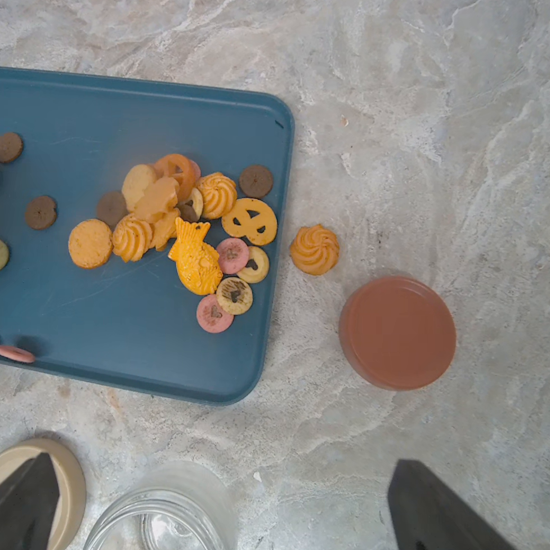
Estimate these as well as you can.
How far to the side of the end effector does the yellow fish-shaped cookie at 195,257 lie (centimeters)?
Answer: 2.4 to the left
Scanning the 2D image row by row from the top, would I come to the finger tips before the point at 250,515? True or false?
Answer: true
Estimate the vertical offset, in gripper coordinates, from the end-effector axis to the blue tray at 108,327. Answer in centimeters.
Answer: 10.6 down
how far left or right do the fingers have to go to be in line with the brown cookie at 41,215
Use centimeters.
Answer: 17.1 to the left
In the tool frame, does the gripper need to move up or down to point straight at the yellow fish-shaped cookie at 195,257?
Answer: down
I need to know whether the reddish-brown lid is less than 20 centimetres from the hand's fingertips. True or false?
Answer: false
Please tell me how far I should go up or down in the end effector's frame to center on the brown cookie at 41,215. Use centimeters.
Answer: 3.5 down
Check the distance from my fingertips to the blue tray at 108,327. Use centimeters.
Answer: 25.1
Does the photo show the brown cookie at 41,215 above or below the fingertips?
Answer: above
